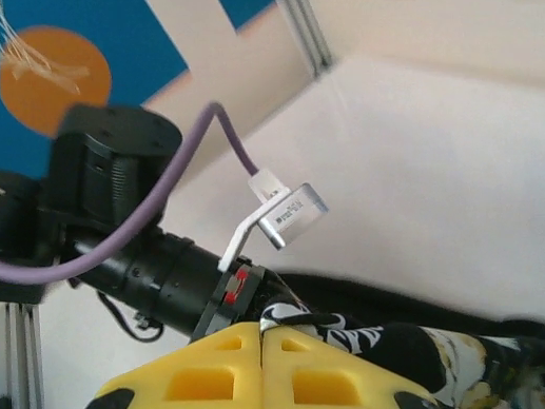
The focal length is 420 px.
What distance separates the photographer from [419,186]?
0.478 m

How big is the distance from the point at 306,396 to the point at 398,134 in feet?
1.707

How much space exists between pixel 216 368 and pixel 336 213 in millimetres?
442

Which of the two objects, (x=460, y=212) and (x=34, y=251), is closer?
(x=34, y=251)

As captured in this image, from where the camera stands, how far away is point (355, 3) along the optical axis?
655 millimetres

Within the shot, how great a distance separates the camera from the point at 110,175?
22.7cm

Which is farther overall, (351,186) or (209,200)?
(209,200)

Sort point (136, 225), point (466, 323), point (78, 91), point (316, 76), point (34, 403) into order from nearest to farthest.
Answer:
point (136, 225)
point (466, 323)
point (34, 403)
point (78, 91)
point (316, 76)

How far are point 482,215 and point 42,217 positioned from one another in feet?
1.266

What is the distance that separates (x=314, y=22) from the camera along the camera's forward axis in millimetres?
775

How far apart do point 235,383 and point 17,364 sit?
658 millimetres

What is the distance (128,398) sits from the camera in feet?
0.200

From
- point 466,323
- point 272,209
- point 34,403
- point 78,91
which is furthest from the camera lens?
point 78,91

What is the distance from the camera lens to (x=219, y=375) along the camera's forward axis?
2.81 inches

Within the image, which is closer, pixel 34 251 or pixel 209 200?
pixel 34 251

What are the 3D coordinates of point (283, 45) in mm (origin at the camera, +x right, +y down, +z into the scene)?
(20, -306, 794)

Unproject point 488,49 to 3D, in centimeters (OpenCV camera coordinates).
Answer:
(27.1, -19.5, 52.1)

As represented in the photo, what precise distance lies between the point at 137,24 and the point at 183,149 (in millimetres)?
513

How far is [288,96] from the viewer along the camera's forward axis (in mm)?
844

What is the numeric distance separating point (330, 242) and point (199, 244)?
0.197m

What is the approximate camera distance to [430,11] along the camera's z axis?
1.806 ft

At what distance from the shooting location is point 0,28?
0.551m

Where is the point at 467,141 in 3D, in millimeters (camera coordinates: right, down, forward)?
(228, -73, 488)
